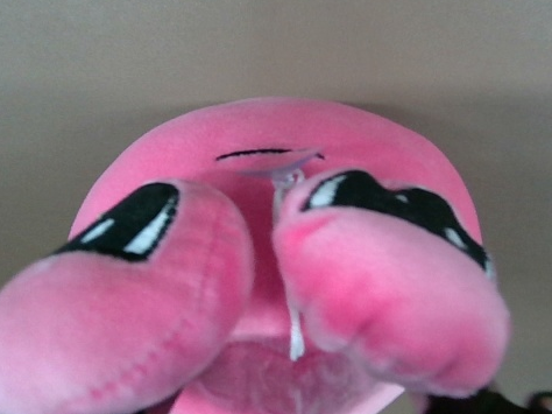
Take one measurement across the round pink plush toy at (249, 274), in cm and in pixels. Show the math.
Physical size ≈ 9.0 cm
Edges: (20, 274), (493, 274)
Apparent size = 493 - 20 = 473 px
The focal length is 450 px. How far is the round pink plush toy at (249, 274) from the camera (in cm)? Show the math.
Depth = focal length · physical size / apparent size = 450 · 9.0 / 473 = 8.6 cm
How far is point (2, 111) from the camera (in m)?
0.25
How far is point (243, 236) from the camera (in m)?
0.10
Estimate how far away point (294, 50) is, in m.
0.24
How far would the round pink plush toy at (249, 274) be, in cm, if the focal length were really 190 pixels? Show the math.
Depth = focal length · physical size / apparent size = 190 · 9.0 / 473 = 3.6 cm
